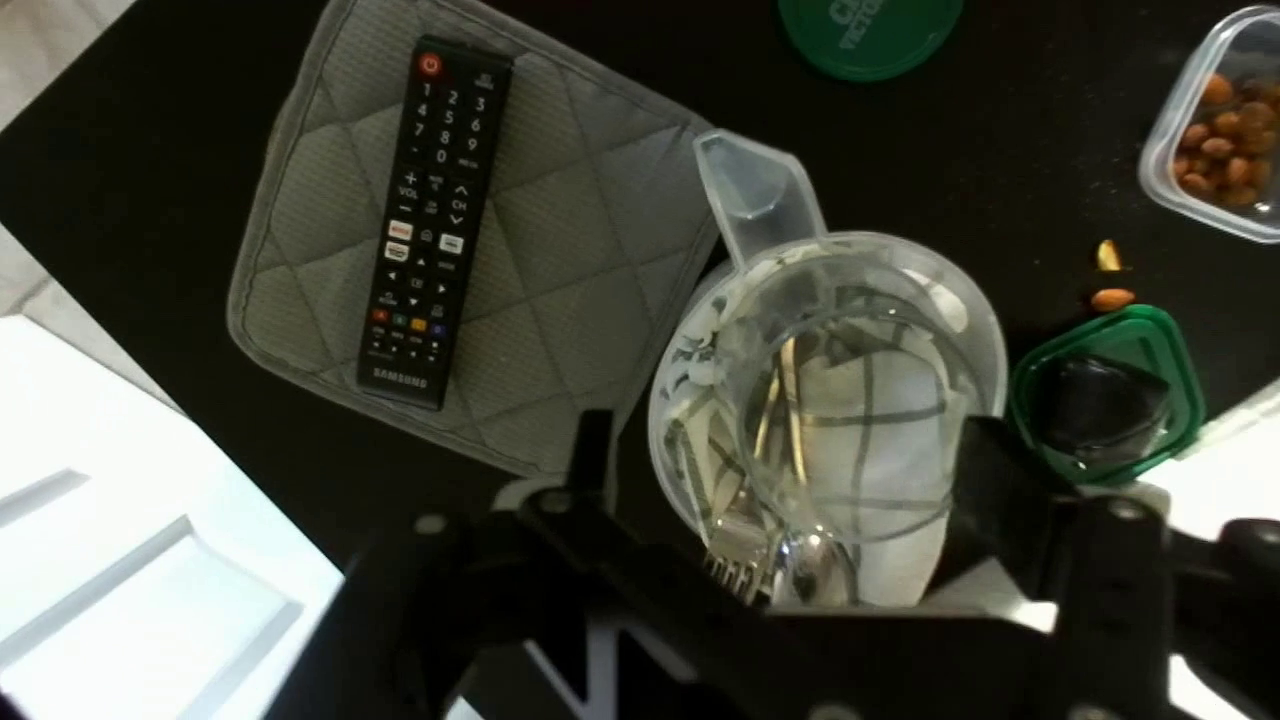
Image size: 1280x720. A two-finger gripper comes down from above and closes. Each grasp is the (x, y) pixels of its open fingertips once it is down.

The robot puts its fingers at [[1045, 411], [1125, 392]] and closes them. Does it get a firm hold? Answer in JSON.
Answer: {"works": false, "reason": "too_narrow"}

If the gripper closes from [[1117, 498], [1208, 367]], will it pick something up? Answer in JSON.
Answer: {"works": false, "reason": "misses"}

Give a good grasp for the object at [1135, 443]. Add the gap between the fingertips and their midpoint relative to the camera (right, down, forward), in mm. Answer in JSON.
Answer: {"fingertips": [[1000, 427], [1172, 369]], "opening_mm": 86, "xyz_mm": [220, 19, 367]}

